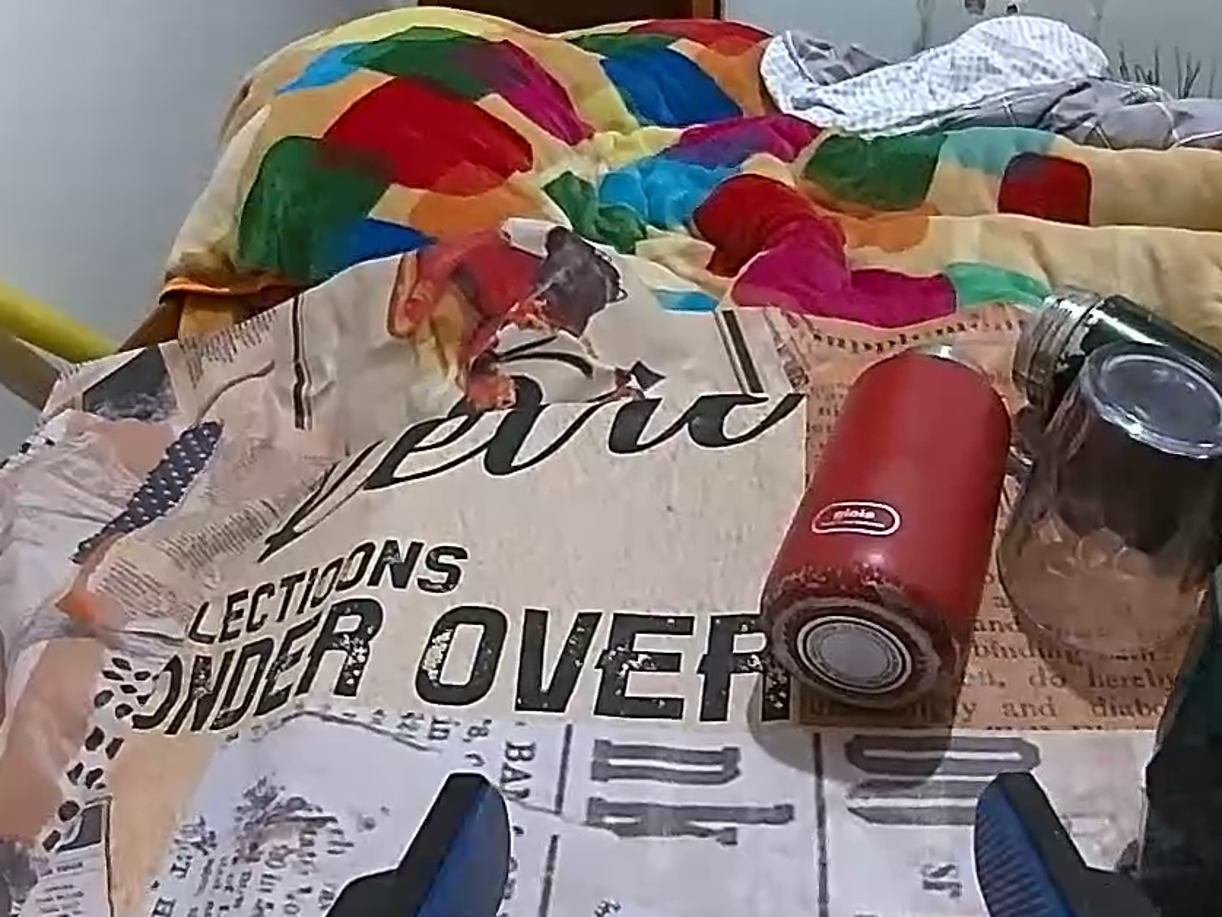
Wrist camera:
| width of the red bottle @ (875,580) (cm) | 6 |
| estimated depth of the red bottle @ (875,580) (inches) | 9 |
